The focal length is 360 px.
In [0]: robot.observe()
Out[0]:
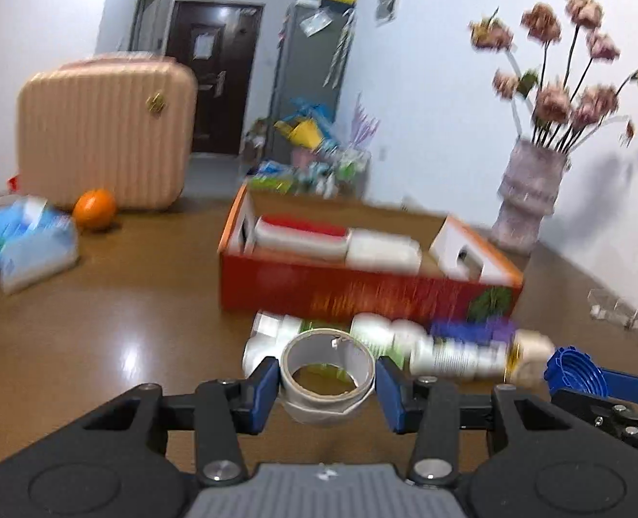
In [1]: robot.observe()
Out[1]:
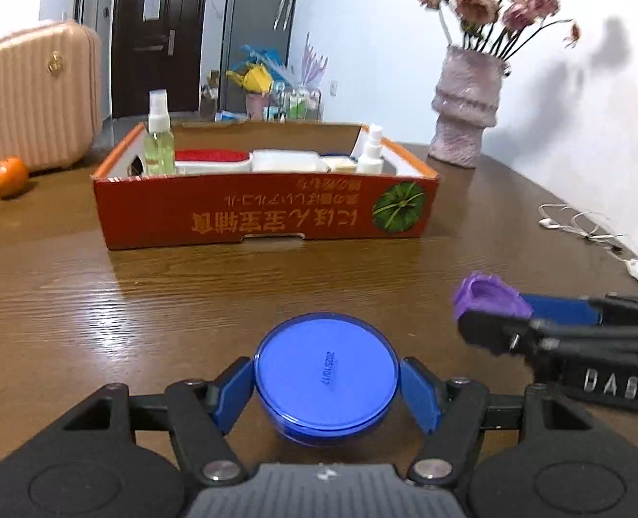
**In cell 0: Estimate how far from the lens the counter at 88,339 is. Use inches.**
Maybe 10 in.

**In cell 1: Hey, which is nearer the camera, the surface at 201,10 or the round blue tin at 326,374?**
The round blue tin at 326,374 is closer.

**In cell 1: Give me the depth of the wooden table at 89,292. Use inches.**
It's roughly 10 in from the lens.

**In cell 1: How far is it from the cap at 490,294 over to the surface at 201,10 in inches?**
Roughly 190 in in a straight line.

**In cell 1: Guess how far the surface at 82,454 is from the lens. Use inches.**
The surface at 82,454 sits about 2 in away.

